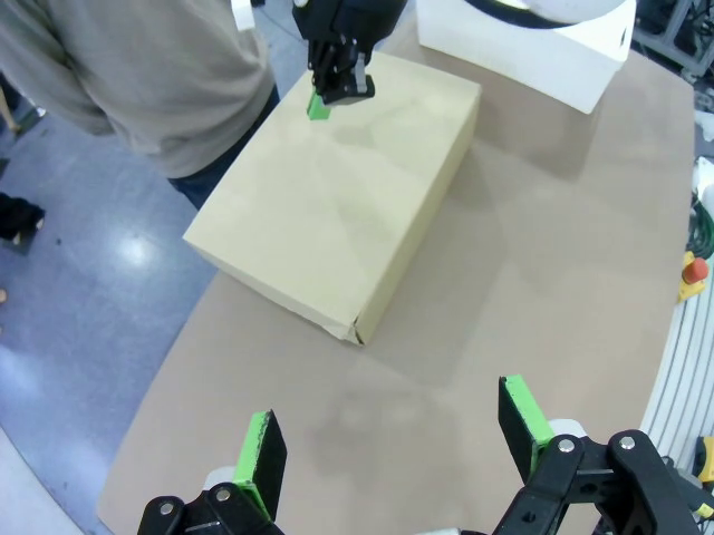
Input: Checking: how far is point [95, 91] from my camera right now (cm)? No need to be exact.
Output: 40
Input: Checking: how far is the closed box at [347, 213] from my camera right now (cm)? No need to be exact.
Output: 40
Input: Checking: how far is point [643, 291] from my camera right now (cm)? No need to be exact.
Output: 47
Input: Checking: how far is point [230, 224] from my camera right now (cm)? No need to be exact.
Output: 41
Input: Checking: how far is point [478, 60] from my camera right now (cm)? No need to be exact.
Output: 60
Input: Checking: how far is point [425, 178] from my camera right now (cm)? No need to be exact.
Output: 41
